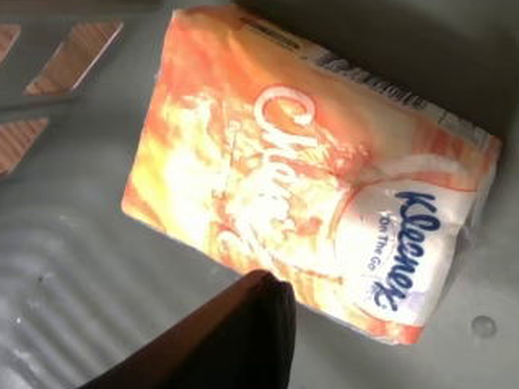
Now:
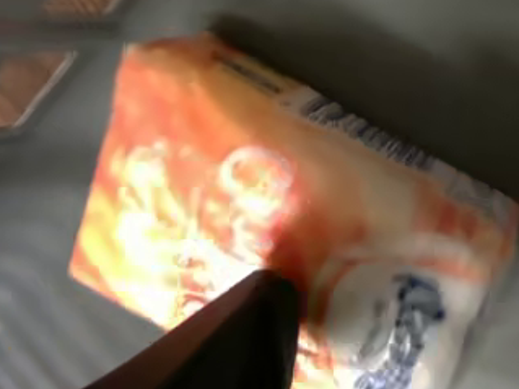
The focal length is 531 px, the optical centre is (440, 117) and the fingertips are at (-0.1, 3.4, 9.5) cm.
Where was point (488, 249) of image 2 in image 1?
[473, 166]
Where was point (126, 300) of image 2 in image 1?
[169, 229]
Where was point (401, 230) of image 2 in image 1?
[402, 153]
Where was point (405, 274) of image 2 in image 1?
[406, 189]
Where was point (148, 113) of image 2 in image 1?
[193, 65]
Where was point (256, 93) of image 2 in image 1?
[280, 48]
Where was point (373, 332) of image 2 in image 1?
[380, 243]
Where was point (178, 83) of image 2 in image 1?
[217, 40]
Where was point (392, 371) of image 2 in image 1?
[397, 277]
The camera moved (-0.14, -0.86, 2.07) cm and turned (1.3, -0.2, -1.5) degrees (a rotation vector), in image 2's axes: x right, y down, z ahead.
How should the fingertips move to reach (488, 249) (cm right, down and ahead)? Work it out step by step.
Match in image 1: (473, 166)
Lens distortion: small
With the camera's turn undone = (473, 166) rotated by (-1.3, 0.2, 1.5) degrees = (473, 179)
Disparity in y = 179 - 249 = -70 px
Pixels from centre = 179 - 117 = 62 px
Depth = (focal length * move down - pixels from centre * move ahead) / disparity = (531 * (-0.86) - 62 * 2.07) / (-70) = (-456.66 - 128.34) / (-70) = -585 / (-70) = 8.4 cm
Right of the camera = (x - centre x) * depth / focal length = (488 - 440) * 8.4 / 531 = 0.8 cm
Down from the camera = (y - centre y) * depth / focal length = (249 - 117) * 8.4 / 531 = 2.1 cm
From the fingertips = (right, down, depth) - fingertips = (0.8, 2.1, 8.4) - (-0.1, 3.4, 9.5) = (0.9, -1.3, -1.1) cm
Between the fingers? maybe
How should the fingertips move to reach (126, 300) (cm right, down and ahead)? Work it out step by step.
Match in image 1: (169, 229)
Lens distortion: small
With the camera's turn undone = (169, 229) rotated by (-1.3, 0.2, 1.5) degrees = (167, 234)
Disparity in y = 234 - 300 = -66 px
Pixels from centre = 234 - 117 = 117 px
Depth = (focal length * move down - pixels from centre * move ahead) / disparity = (531 * (-0.86) - 117 * 2.07) / (-66) = (-456.66 - 242.19) / (-66) = -698.85 / (-66) = 10.6 cm
Right of the camera = (x - centre x) * depth / focal length = (126 - 440) * 10.6 / 531 = -6.3 cm
Down from the camera = (y - centre y) * depth / focal length = (300 - 117) * 10.6 / 531 = 3.7 cm
From the fingertips = (right, down, depth) - fingertips = (-6.3, 3.7, 10.6) - (-0.1, 3.4, 9.5) = (-6.2, 0.3, 1.1) cm
Between the fingers? no
